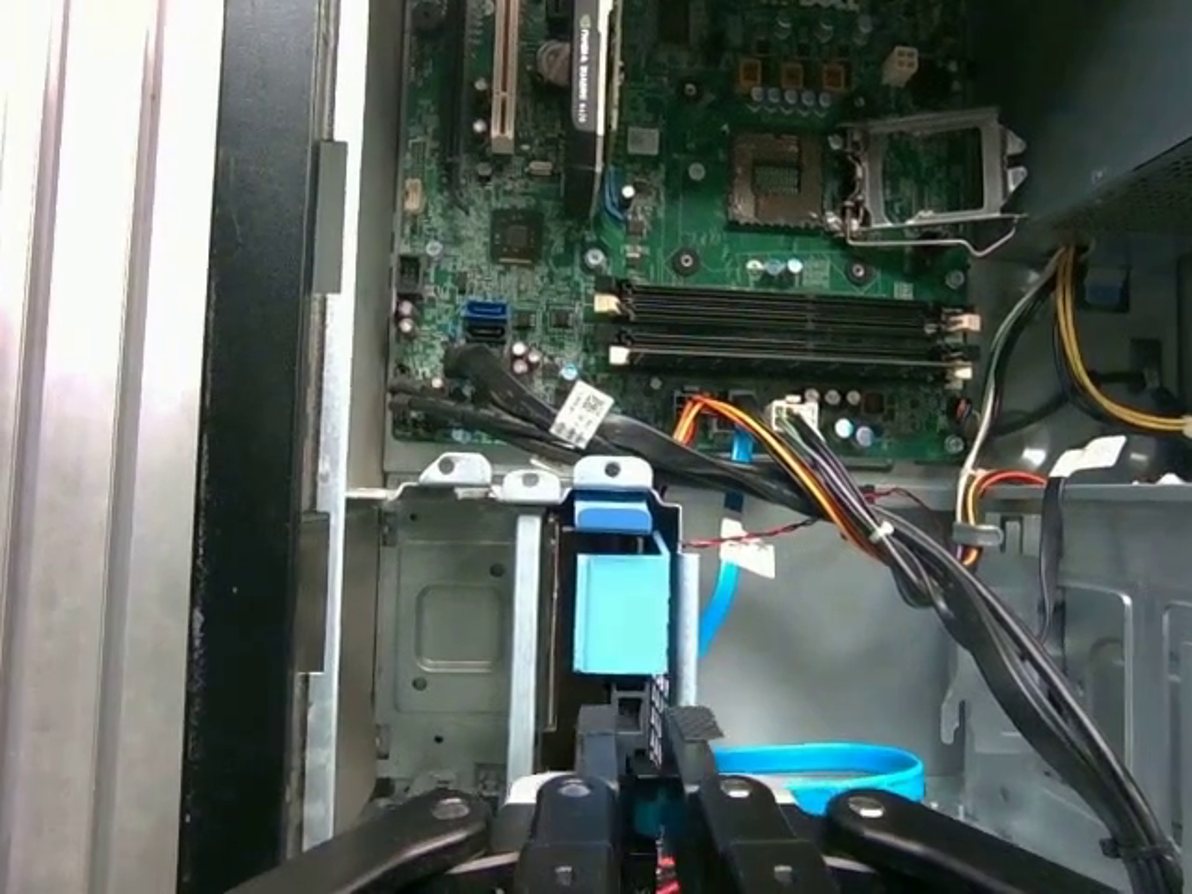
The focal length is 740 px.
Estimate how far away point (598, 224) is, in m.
0.314
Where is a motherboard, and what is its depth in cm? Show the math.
Pixel: (667, 200)
Edge pixels: (397, 203), (971, 233)
Size in pixels = √((971 − 397)² + (233 − 203)²) = 575 px
Physical size ≈ 24.1 cm
Depth = focal length × physical size ÷ size in pixels = 740 × 24.1 ÷ 575 = 31.0 cm
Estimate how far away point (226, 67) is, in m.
0.147
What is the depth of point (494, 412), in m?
0.253
